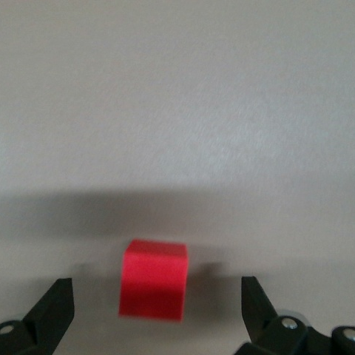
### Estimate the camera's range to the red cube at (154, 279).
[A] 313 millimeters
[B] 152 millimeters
[B] 152 millimeters

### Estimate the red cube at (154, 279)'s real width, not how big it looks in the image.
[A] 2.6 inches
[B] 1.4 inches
[B] 1.4 inches

